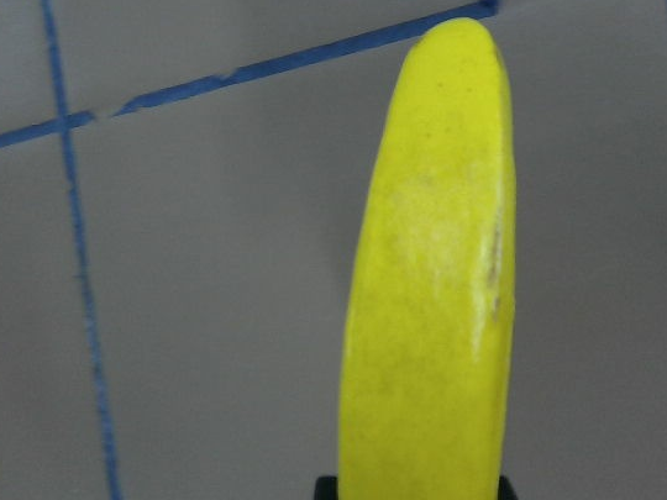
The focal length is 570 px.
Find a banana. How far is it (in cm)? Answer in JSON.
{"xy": [400, 445], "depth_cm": 12.3}
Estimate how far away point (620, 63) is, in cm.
30.6
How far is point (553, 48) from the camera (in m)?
0.32
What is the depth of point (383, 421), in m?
0.13
